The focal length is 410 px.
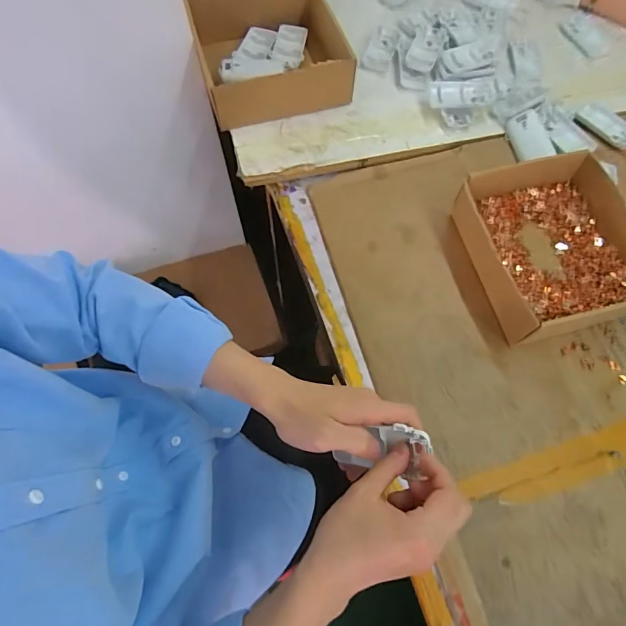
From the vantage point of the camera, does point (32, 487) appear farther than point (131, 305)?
No

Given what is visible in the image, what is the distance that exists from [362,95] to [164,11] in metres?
0.285

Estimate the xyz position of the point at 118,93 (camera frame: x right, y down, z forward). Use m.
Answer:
(-0.302, -0.341, 0.669)

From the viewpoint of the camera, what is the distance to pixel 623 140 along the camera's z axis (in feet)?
1.988

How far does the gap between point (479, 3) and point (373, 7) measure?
0.184m

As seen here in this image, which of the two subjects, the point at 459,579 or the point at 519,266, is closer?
the point at 459,579

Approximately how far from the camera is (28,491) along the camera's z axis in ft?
0.899

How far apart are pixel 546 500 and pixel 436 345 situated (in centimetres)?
20.2

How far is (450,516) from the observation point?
0.911ft

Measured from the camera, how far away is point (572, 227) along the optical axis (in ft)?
1.762

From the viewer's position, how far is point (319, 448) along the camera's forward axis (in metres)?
0.322

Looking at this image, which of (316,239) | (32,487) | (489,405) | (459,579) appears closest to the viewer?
(32,487)

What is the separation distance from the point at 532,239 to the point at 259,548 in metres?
0.523

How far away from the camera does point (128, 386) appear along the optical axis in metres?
0.480

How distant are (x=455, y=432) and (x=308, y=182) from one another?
0.392 meters

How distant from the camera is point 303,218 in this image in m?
0.583

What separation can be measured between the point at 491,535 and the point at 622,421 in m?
0.198

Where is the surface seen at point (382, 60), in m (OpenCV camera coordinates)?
(0.111, -0.390, 0.656)

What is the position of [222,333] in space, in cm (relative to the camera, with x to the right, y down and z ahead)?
(-8.8, 2.2, 40.3)

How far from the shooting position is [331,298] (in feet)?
1.731

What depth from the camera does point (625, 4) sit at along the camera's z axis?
2.284 feet

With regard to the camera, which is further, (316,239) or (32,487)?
(316,239)

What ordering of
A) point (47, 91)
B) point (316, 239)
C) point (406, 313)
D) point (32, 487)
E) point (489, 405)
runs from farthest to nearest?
point (47, 91)
point (316, 239)
point (406, 313)
point (489, 405)
point (32, 487)
